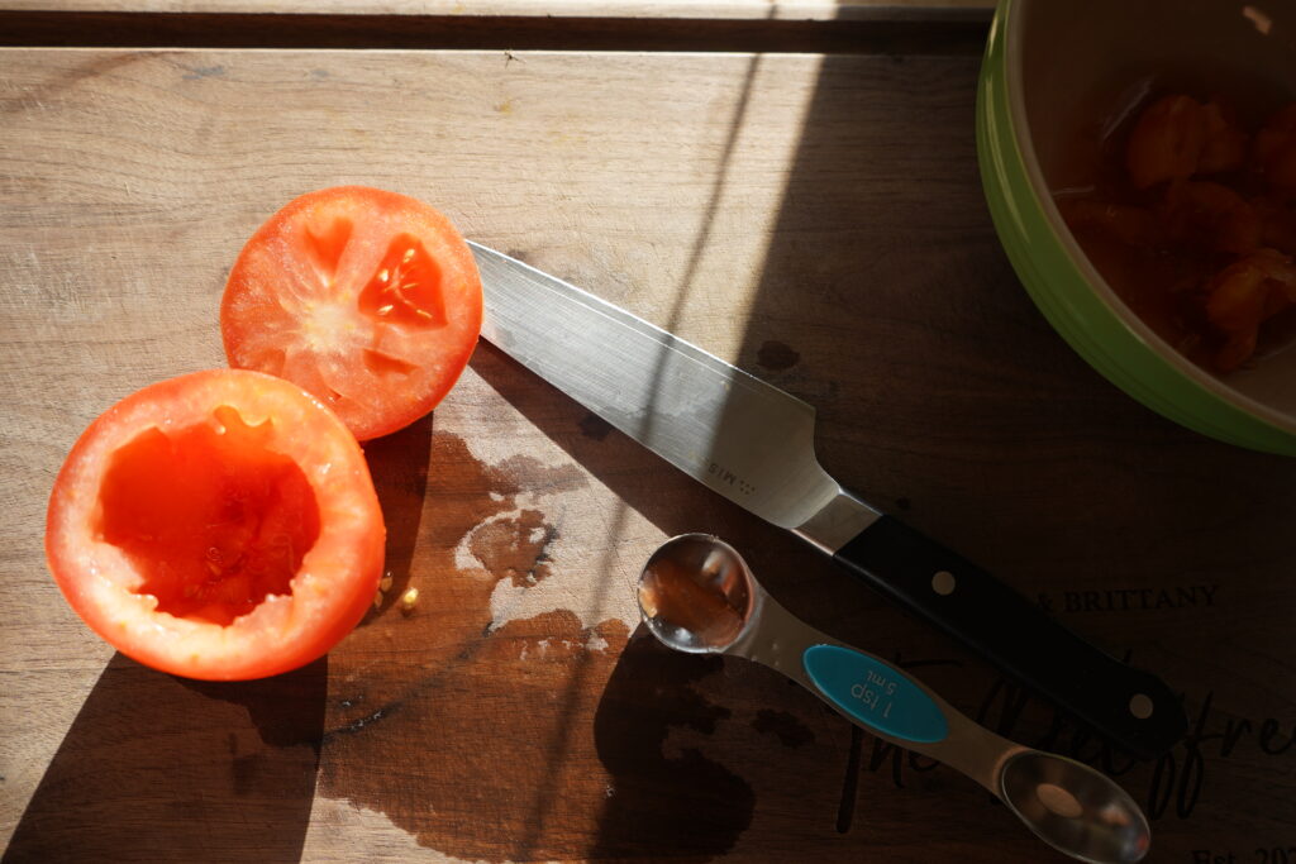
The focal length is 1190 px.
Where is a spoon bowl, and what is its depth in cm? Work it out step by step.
Location: (697, 593)
Opposite edges: (668, 540), (724, 649)
Size in pixels = √((724 − 668)² + (649 − 540)²) = 123 px
True size ≈ 2.9 cm
Depth = focal length × true size / size in pixels = 1190 × 2.9 / 123 = 28.1 cm
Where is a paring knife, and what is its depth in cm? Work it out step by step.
Location: (801, 492)
Opposite edges: (470, 244), (1175, 741)
Size in pixels = √((1175 − 470)² + (741 − 244)²) = 863 px
True size ≈ 20.7 cm
Depth = focal length × true size / size in pixels = 1190 × 20.7 / 863 = 28.5 cm
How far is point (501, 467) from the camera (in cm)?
29.1
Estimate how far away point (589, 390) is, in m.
0.290
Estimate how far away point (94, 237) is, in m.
0.293
